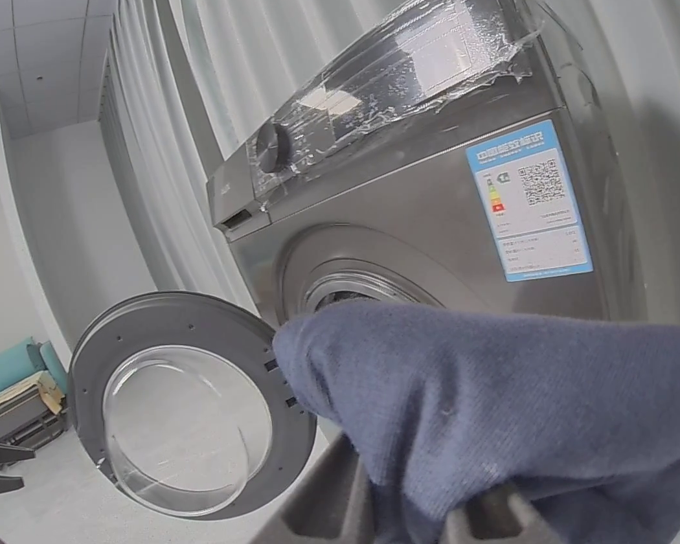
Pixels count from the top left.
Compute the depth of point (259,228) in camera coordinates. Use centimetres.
51.0 cm
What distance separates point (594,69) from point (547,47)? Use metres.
0.564 m
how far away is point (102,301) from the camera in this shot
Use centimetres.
371.2 cm
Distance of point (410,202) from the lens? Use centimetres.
28.5 cm
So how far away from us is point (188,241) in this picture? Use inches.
83.0 in
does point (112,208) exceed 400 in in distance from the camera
nope
